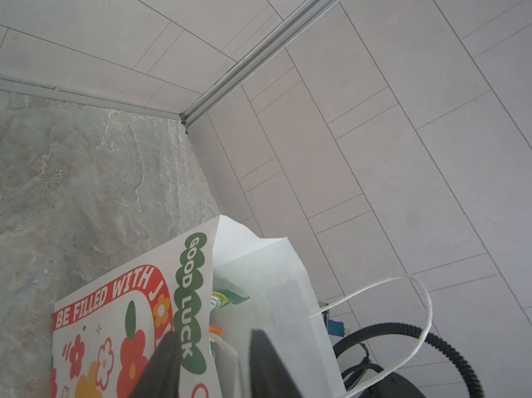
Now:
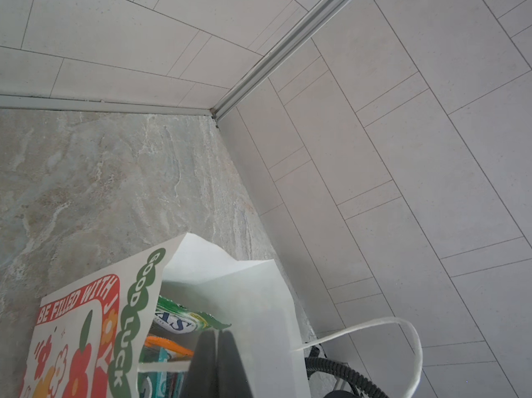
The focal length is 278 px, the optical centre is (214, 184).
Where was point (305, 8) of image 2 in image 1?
[280, 16]
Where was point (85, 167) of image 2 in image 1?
[26, 158]
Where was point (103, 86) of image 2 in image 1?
[57, 71]
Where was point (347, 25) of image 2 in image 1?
[321, 37]
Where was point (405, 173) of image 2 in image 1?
[375, 187]
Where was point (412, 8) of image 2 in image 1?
[382, 25]
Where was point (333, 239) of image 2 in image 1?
[303, 254]
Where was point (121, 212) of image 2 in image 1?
[67, 214]
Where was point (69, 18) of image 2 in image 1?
out of view
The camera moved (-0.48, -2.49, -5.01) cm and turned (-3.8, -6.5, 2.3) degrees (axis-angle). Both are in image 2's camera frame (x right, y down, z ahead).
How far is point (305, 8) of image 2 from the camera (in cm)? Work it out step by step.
Same point in image 1: (280, 16)
Lens distortion: small, but non-square pixels can throw off triangulation
Depth by eye ≈ 61.2 cm
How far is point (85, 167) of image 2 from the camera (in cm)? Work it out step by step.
Same point in image 1: (26, 158)
Lens distortion: small
Without the rotation = (26, 158) rotated by (3.8, 6.5, -2.3) degrees = (67, 148)
Disparity in y = 148 - 167 = -19 px
Pixels from centre = 148 - 184 = -36 px
Depth = (focal length * move down - pixels from centre * move ahead) / disparity = (278 * (-2.49) - (-36) * (-5.01)) / (-19) = (-692.22 - 180.36) / (-19) = -872.58 / (-19) = 45.9 cm
